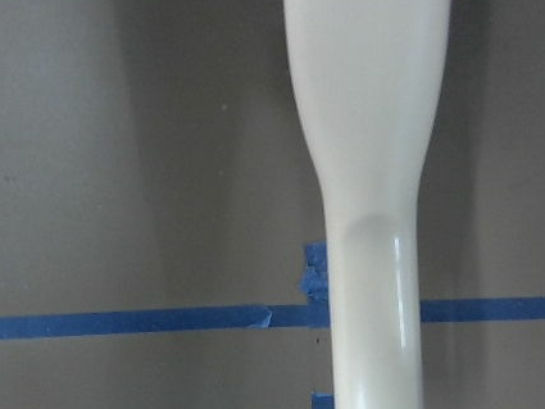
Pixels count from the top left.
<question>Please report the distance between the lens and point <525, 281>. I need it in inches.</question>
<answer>Maybe 8.5 in.</answer>
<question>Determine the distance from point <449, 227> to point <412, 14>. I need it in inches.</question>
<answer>~3.7 in</answer>
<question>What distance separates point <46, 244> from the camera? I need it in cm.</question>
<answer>About 22.2 cm.</answer>
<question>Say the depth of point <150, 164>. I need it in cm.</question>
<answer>It's roughly 20.9 cm from the lens.</answer>
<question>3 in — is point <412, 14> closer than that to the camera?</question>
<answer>No</answer>
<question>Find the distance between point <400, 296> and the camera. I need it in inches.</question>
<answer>Depth: 5.9 in.</answer>
